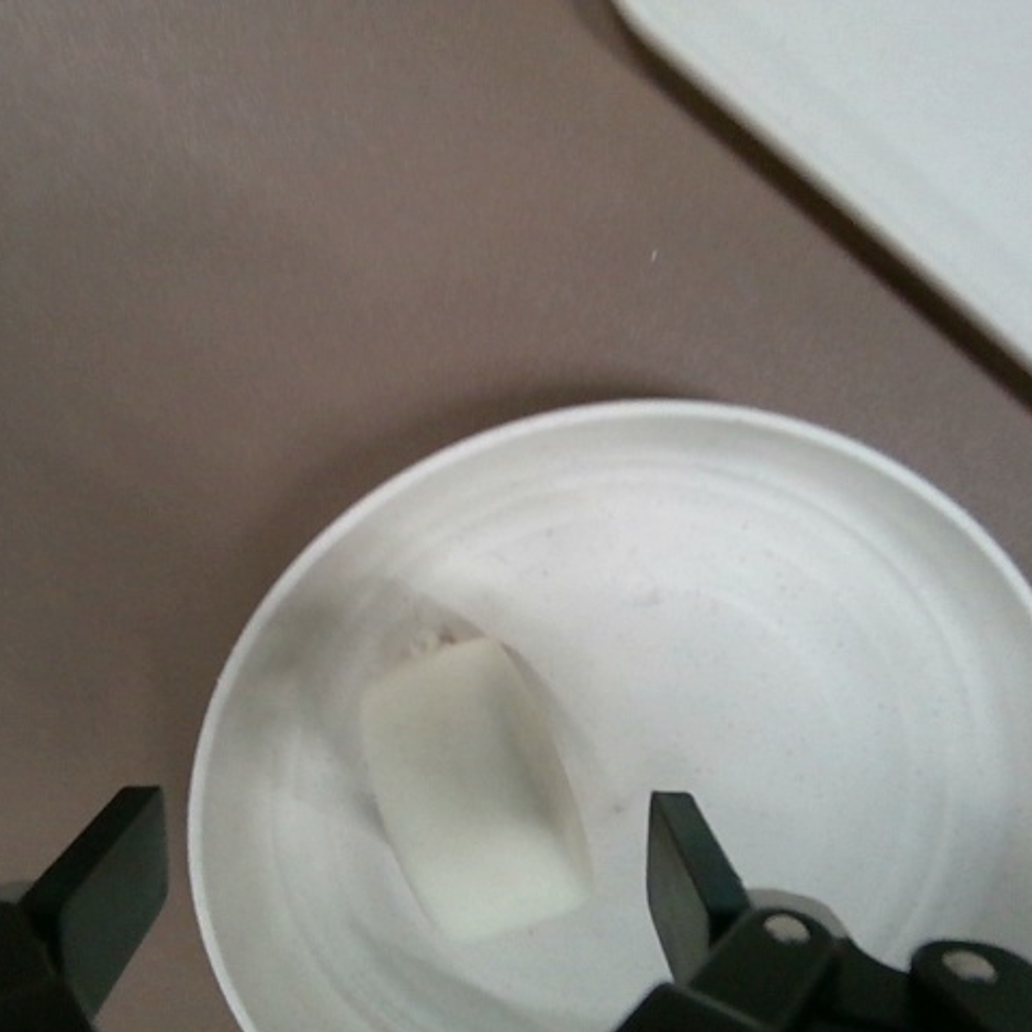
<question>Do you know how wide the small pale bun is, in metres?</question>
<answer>0.040 m</answer>
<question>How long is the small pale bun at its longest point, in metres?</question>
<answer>0.057 m</answer>
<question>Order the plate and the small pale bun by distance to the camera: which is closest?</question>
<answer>The small pale bun</answer>
